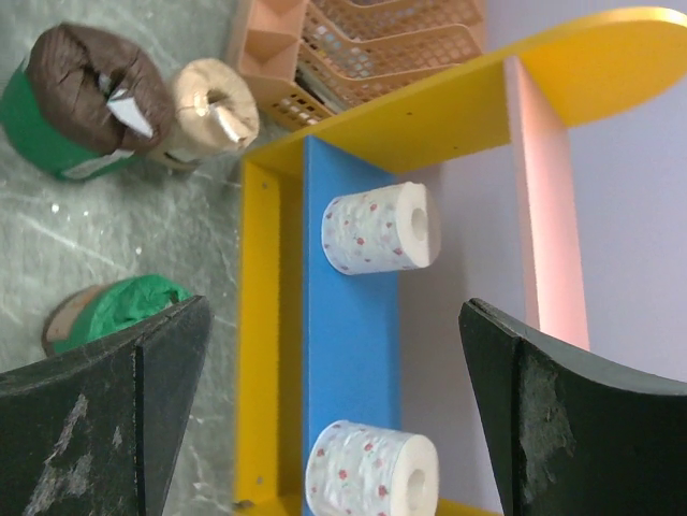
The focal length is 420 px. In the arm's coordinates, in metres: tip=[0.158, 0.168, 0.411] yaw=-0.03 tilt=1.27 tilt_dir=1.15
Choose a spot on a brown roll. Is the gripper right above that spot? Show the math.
Brown roll: pixel (72, 58)
Spot straight below the gripper: (23, 324)
Offset right in the picture: about -0.025 m, after correcting for the viewing angle (in raw pixels, the point is right of the landing spot)
Offset up in the picture: about 0.213 m
Picture right, in the arm's axes = (cos(yaw), sin(yaw)) = (cos(-0.03), sin(-0.03)) = (1.000, -0.030)
Picture up, in the arm's axes = (-sin(yaw), cos(yaw)) = (0.030, 1.000)
Move = offset right * picture right + offset up * picture up = -0.025 * (1.000, -0.030) + 0.213 * (0.030, 1.000) = (-0.019, 0.214) m
Target = tip + move = (0.158, 0.168) + (-0.019, 0.214) = (0.139, 0.382) m
Length of the move = sqrt((-0.019)^2 + 0.214^2) = 0.215 m
Lined up (within 0.02 m)? 0.215 >= 0.02, so no
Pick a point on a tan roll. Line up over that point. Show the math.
Tan roll: pixel (218, 118)
Spot straight below the gripper: (23, 324)
Offset right in the picture: about 0.112 m
Offset up in the picture: about 0.217 m
Picture right, in the arm's axes = (cos(yaw), sin(yaw)) = (cos(-0.03), sin(-0.03)) = (1.000, -0.030)
Picture up, in the arm's axes = (-sin(yaw), cos(yaw)) = (0.030, 1.000)
Move = offset right * picture right + offset up * picture up = 0.112 * (1.000, -0.030) + 0.217 * (0.030, 1.000) = (0.119, 0.214) m
Target = tip + move = (0.158, 0.168) + (0.119, 0.214) = (0.277, 0.382) m
Length of the move = sqrt(0.119^2 + 0.214^2) = 0.245 m
Lined up to begin with (within 0.02 m)? 0.245 >= 0.02, so no
